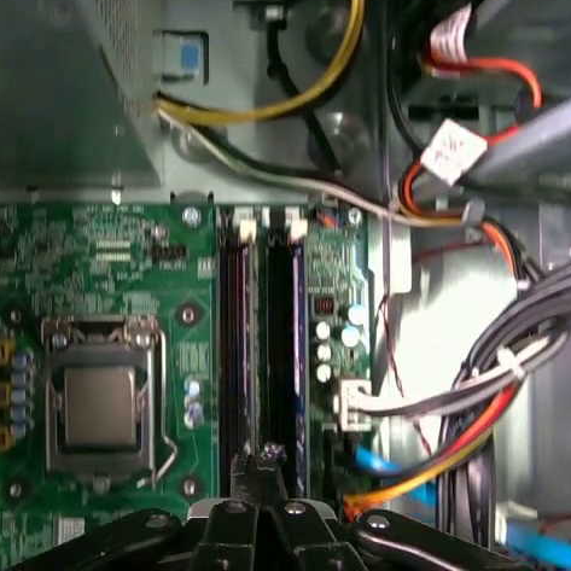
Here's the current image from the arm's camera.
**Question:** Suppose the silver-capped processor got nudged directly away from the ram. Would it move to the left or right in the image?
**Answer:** left

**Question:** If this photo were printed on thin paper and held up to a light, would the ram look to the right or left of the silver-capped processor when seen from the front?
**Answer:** right

